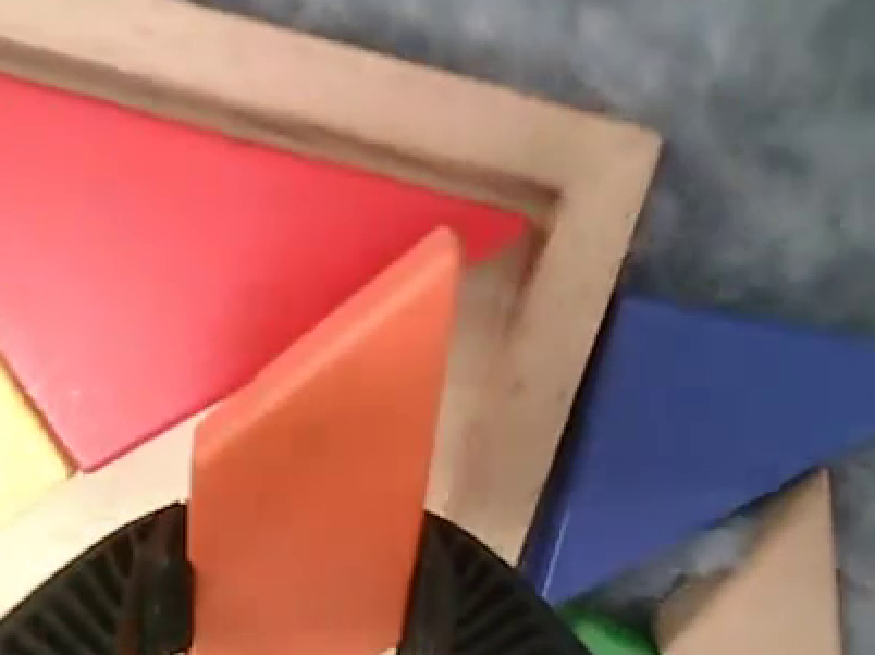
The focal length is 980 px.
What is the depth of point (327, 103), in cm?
12.1
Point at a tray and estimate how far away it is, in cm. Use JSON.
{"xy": [580, 323], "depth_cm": 12.7}
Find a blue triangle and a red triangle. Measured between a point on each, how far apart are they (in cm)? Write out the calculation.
Blue triangle: pixel (706, 421), depth ≈ 13.1 cm
Red triangle: pixel (142, 236), depth ≈ 12.5 cm
Offset in the image plane ≈ 7.8 cm
Depth offset = 13.1 - 12.5 = 0.6 cm
Total distance = sqrt(offset in the image plane^2 + depth offset^2) = sqrt(7.8^2 + 0.6^2) = 7.8 cm
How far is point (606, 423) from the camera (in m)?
0.132
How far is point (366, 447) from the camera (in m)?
0.107
